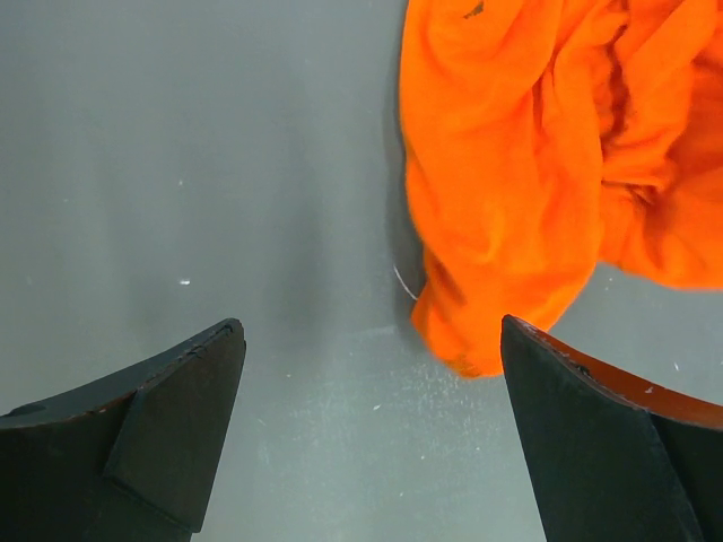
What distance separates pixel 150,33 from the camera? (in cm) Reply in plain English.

Seen from the camera, pixel 150,33 lies at a depth of 21.4 cm.

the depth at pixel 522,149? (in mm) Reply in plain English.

Pixel 522,149 lies at roughly 218 mm from the camera.

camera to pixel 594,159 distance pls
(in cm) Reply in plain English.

Looking through the camera, pixel 594,159 is about 21.3 cm away.

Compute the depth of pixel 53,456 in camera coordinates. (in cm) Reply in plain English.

Measured from the camera, pixel 53,456 is 6.2 cm away.

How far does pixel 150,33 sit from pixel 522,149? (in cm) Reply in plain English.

The segment joining pixel 522,149 and pixel 150,33 has a length of 19.2 cm.

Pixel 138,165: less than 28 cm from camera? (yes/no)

yes

